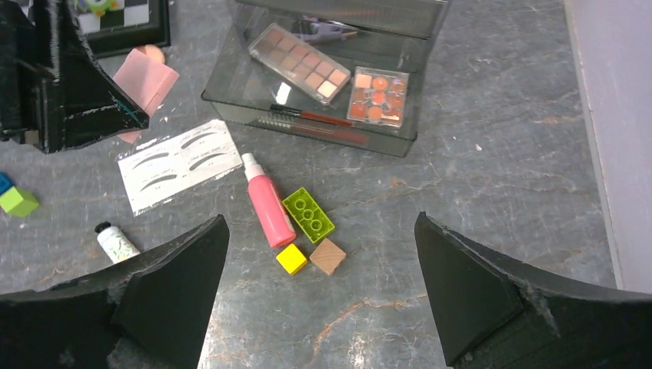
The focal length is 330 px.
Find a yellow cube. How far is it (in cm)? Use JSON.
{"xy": [292, 258], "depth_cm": 37.3}
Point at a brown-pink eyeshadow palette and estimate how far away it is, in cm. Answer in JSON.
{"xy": [302, 62], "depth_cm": 42.2}
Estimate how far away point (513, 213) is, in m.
0.41
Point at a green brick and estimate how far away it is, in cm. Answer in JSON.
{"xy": [308, 214], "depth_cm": 40.6}
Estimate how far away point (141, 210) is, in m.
0.42
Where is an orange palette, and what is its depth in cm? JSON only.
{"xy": [378, 96], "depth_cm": 40.2}
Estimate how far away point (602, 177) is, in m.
0.43
